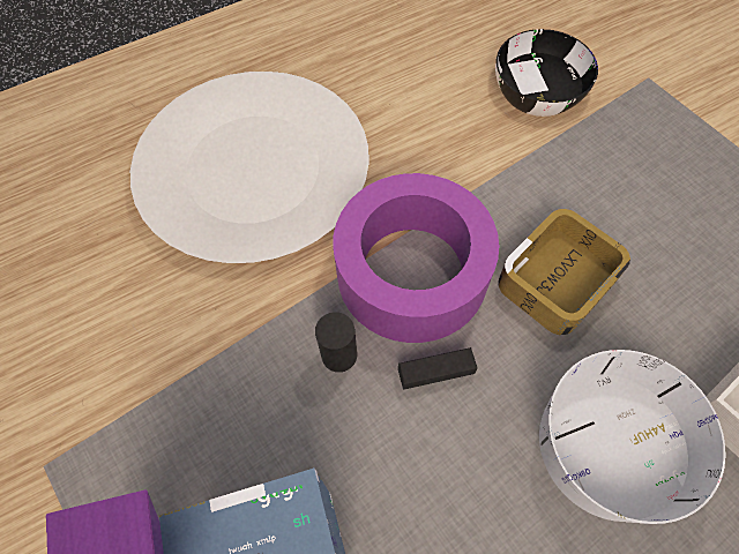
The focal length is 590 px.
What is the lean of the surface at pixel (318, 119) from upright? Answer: 73 deg
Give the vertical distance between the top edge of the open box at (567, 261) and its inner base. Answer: 22 millimetres
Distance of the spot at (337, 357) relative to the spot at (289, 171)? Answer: 183 millimetres
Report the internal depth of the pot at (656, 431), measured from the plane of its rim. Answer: 36 millimetres
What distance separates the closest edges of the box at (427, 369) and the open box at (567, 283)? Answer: 54 millimetres
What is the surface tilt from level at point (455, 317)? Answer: 90 deg
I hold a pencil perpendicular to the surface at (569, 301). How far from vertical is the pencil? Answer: 0 deg
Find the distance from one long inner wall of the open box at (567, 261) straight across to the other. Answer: 56 millimetres
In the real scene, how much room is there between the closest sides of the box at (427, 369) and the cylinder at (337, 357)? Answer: 30 millimetres
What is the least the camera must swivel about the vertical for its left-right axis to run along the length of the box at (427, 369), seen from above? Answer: 12 deg
